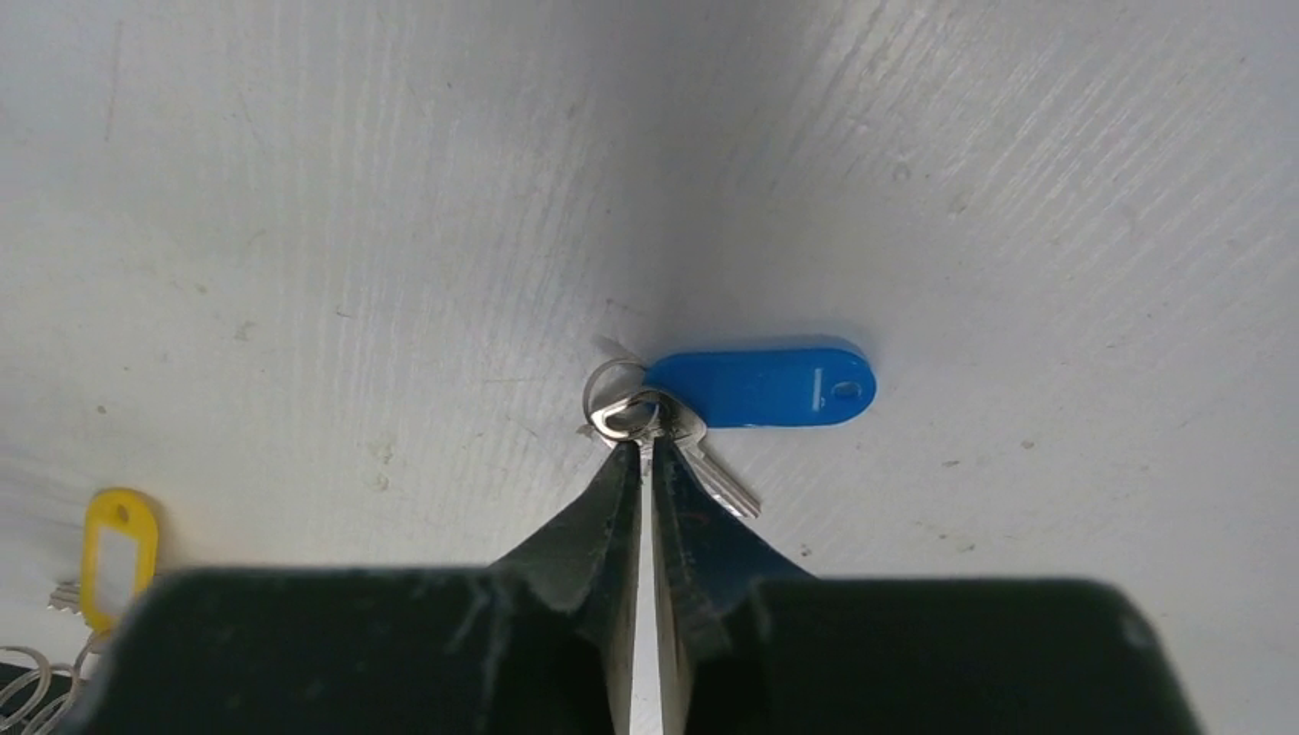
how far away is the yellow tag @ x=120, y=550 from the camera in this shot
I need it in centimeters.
19.8
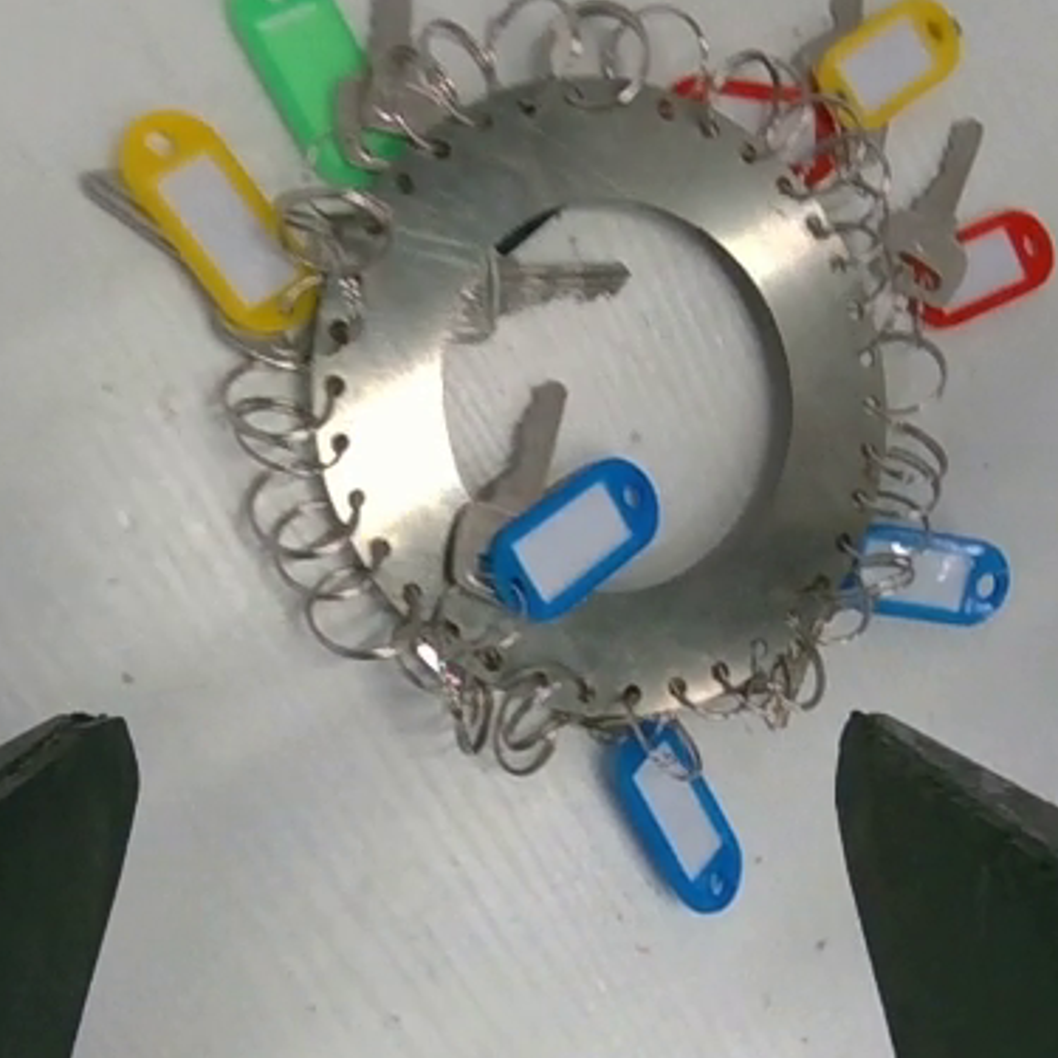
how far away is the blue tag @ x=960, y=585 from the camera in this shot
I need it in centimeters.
30.5
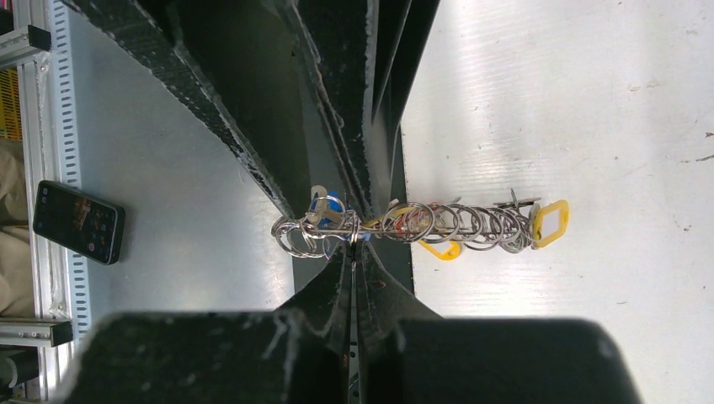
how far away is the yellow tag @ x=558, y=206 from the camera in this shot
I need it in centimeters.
30.1
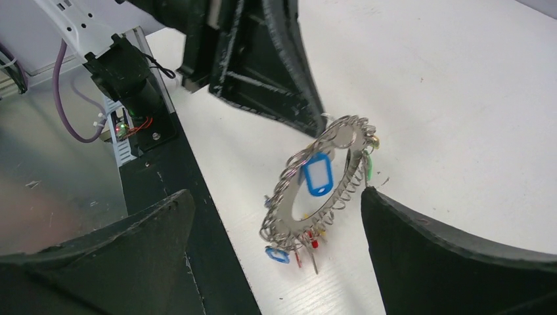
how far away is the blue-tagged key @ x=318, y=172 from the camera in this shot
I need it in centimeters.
21.7
